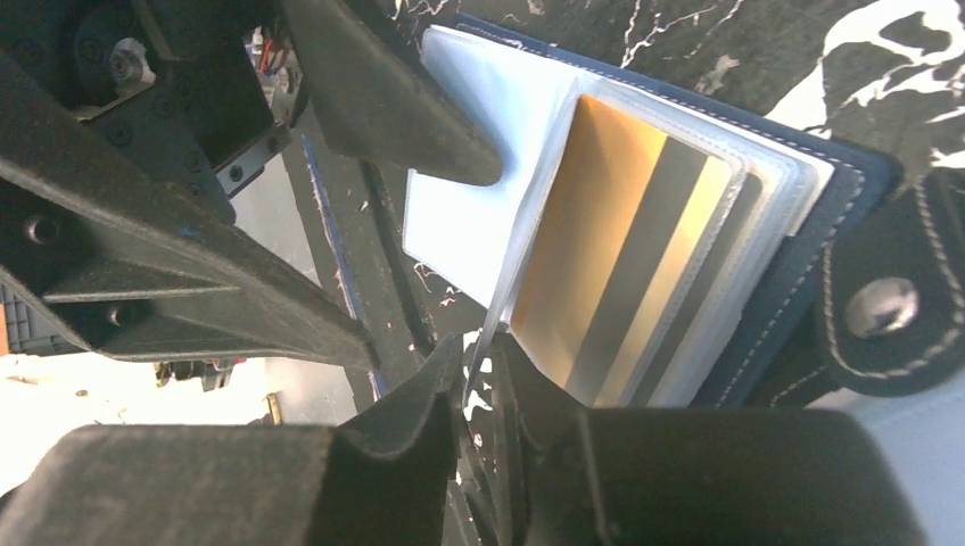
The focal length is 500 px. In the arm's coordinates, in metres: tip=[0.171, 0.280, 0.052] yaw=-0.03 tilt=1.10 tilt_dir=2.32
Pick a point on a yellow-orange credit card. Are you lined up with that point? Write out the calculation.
Yellow-orange credit card: pixel (637, 192)
Where the gripper would land if lowered straight down: (536, 327)
Gap right in the picture ≈ 0.039 m
Gap up in the picture ≈ 0.045 m
Picture right, in the arm's axes = (cos(yaw), sin(yaw)) = (cos(-0.03), sin(-0.03)) = (1.000, -0.030)
Picture up, in the arm's axes = (-sin(yaw), cos(yaw)) = (0.030, 1.000)
Move = gap right · picture right + gap up · picture up = 0.039 · (1.000, -0.030) + 0.045 · (0.030, 1.000) = (0.040, 0.044) m
Target = tip + move = (0.171, 0.280) + (0.040, 0.044) = (0.211, 0.324) m
Distance to move = √(0.040² + 0.044²) = 0.059 m
Lined up (within 0.02 m)? 0.059 ≥ 0.02, so no
